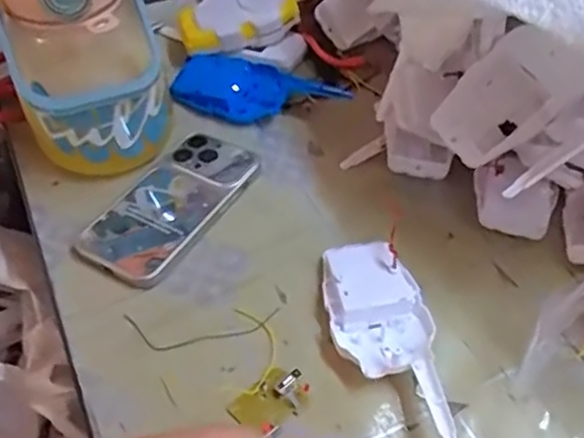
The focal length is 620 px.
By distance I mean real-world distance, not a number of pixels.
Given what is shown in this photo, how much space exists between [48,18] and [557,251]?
384 millimetres

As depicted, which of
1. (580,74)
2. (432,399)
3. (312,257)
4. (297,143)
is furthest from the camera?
(297,143)

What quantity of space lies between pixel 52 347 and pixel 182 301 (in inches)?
5.29

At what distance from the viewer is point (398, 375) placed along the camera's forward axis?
0.375 meters

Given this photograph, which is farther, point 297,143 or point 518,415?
point 297,143

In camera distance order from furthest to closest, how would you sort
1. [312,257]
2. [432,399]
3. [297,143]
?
1. [297,143]
2. [312,257]
3. [432,399]

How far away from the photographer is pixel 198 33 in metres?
0.567

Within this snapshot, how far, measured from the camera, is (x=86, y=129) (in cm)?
47.2

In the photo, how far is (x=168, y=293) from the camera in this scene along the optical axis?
1.422 feet

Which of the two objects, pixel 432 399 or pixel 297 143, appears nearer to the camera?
pixel 432 399

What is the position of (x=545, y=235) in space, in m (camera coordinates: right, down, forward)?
(0.185, 0.012, 0.448)

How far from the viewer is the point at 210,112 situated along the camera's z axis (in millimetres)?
553

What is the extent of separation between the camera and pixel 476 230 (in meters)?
0.460

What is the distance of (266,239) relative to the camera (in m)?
0.466

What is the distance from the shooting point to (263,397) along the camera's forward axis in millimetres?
378

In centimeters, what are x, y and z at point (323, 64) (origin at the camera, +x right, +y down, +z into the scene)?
(3.1, -14.9, 61.0)

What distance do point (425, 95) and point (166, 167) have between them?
0.210 m

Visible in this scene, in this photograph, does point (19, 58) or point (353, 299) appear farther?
point (19, 58)

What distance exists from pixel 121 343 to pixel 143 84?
0.591 ft

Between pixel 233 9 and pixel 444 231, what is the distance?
288mm

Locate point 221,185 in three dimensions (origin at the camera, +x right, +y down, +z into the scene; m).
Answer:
(-0.055, -0.025, 0.487)

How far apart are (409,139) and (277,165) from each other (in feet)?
0.359

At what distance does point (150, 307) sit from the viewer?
0.425 metres
